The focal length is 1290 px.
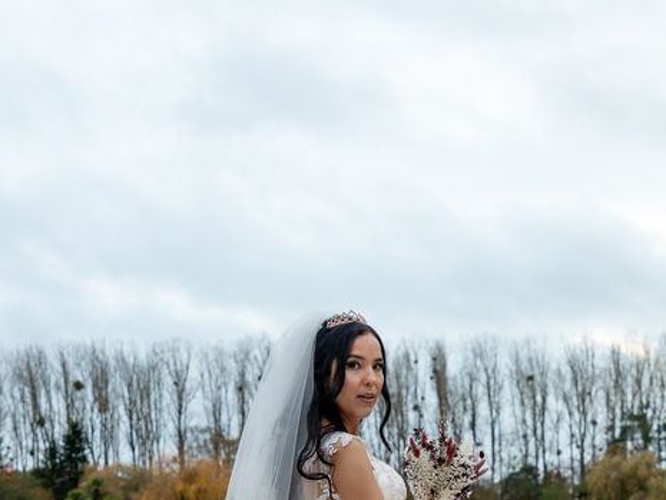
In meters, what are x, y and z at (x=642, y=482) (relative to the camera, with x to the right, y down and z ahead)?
(9.80, 7.35, 40.48)

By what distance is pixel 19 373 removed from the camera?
6047 cm

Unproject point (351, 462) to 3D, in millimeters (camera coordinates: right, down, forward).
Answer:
(53, 603, 3654)

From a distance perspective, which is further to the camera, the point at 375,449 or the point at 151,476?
the point at 375,449

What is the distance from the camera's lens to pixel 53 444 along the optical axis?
54.0m

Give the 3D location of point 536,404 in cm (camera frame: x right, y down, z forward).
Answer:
(900, 684, 5667)

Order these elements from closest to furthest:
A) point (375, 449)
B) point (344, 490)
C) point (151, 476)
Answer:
point (344, 490) < point (151, 476) < point (375, 449)

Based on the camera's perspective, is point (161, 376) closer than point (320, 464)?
No

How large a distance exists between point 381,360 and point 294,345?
31cm

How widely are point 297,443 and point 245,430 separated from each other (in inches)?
10.3

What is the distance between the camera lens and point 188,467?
42.9m

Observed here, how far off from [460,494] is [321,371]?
0.55m

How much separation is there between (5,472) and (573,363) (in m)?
24.7

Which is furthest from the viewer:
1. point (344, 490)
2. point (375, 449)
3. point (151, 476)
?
point (375, 449)

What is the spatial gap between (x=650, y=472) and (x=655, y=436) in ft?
41.2

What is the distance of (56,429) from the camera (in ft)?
195

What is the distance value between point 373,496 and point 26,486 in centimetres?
4879

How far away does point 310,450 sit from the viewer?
3.83m

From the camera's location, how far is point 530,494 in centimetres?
4802

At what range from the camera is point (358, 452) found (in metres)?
3.66

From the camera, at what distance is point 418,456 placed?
381cm

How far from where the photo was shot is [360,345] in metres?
3.81

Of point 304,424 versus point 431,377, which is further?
point 431,377
